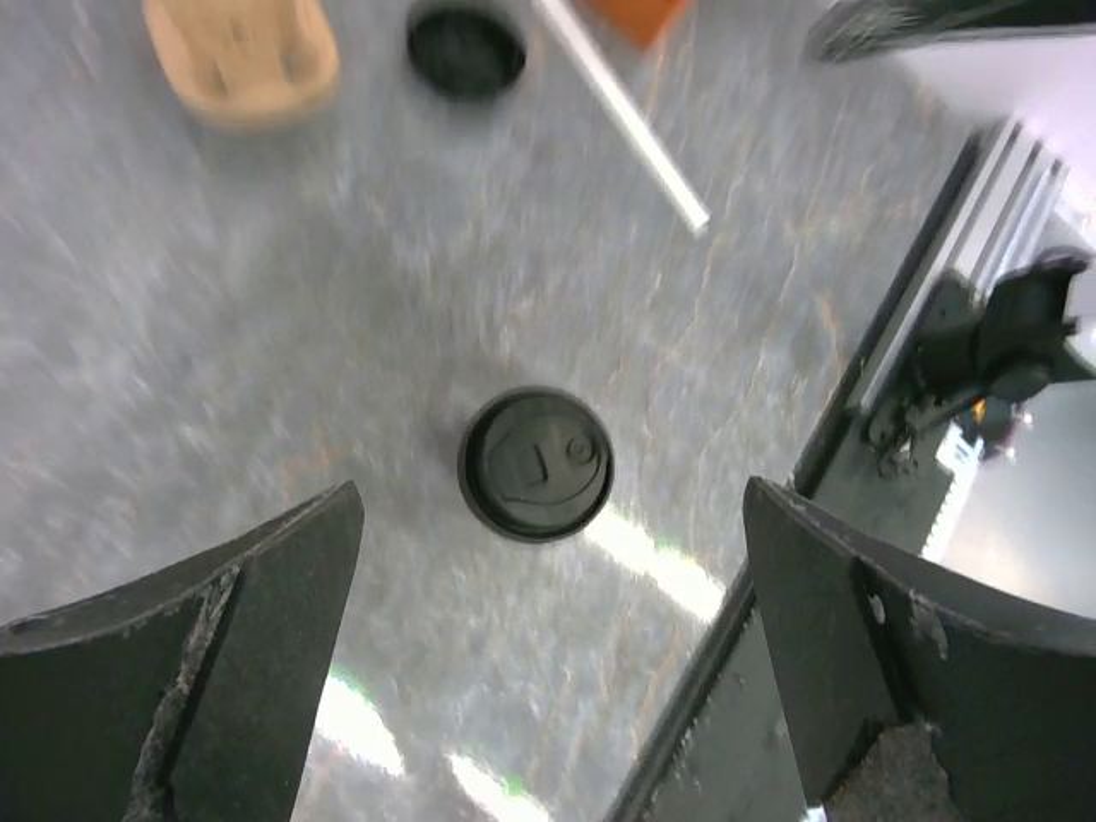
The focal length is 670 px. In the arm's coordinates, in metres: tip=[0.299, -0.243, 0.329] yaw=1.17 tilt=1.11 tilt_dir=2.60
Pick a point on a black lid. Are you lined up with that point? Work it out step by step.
Black lid: at (535, 470)
Going straight down, the gripper lands at: (429, 537)
Error right in the picture ≈ 0.047 m
Error up in the picture ≈ 0.033 m
Picture right, in the arm's axes = (cos(yaw), sin(yaw)) = (cos(1.17), sin(1.17)) = (0.390, 0.921)
Picture up, in the arm's axes = (-sin(yaw), cos(yaw)) = (-0.921, 0.390)
Move = error right × picture right + error up × picture up = 0.047 × (0.390, 0.921) + 0.033 × (-0.921, 0.390) = (-0.012, 0.056) m
Goal = tip + move = (0.299, -0.243) + (-0.012, 0.056) = (0.287, -0.187) m
Length of the move = √((-0.012)² + 0.056²) = 0.057 m
Lined up (within 0.02 m)? 0.057 ≥ 0.02, so no
